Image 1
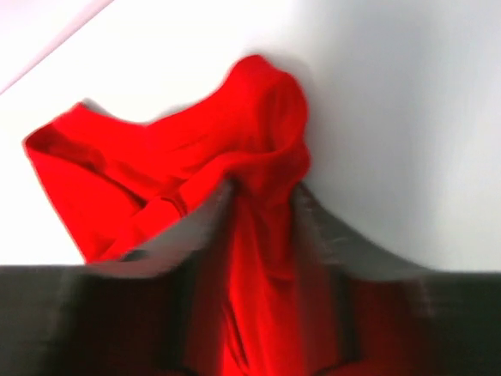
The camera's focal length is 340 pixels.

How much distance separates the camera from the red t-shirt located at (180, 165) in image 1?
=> Estimated at 0.174 m.
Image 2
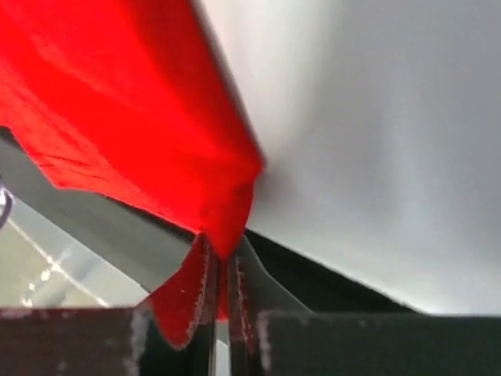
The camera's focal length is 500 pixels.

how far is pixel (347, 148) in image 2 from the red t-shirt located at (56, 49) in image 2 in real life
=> The distance is about 0.082 m.
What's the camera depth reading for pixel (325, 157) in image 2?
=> The depth is 0.103 m.
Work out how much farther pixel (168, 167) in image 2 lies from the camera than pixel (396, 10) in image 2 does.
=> 0.070 m more distance.
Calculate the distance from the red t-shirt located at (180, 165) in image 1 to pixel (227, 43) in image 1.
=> I'd say 0.064 m.
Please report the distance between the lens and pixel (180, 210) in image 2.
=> 0.145 m, roughly.
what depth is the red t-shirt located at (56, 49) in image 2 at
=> Depth: 0.129 m.
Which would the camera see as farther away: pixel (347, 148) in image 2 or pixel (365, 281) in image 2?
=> Pixel (365, 281) in image 2 is the more distant one.
